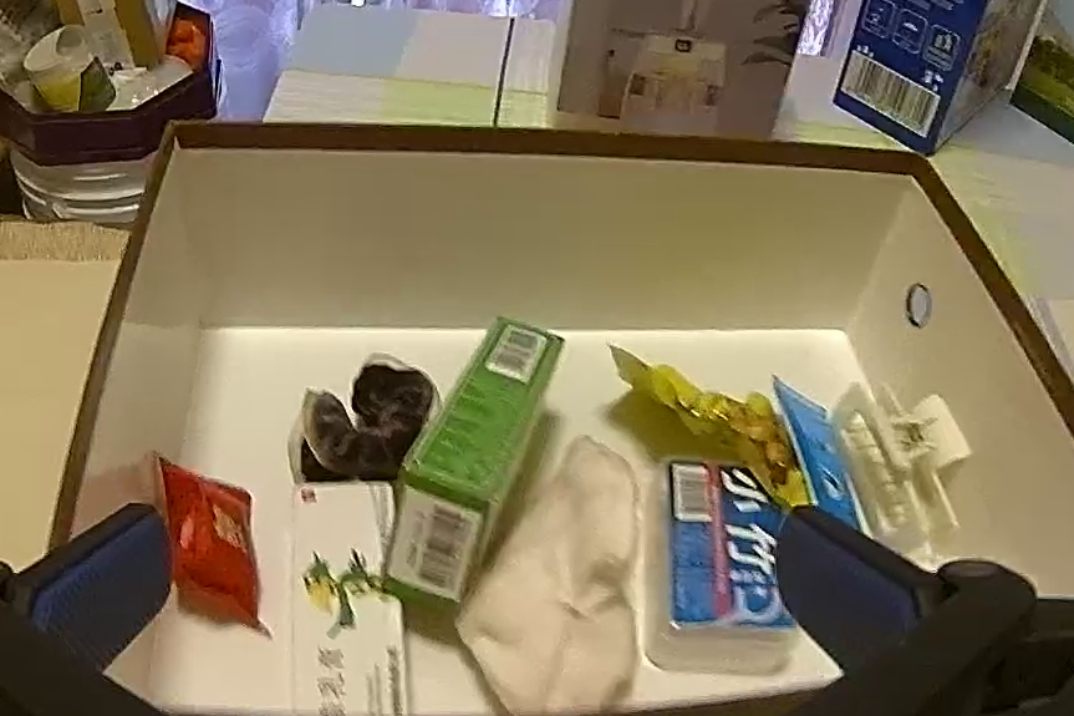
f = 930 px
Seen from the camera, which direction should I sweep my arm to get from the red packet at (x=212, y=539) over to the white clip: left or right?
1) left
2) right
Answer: 2
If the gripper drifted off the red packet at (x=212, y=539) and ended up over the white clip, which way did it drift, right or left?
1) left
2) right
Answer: 2
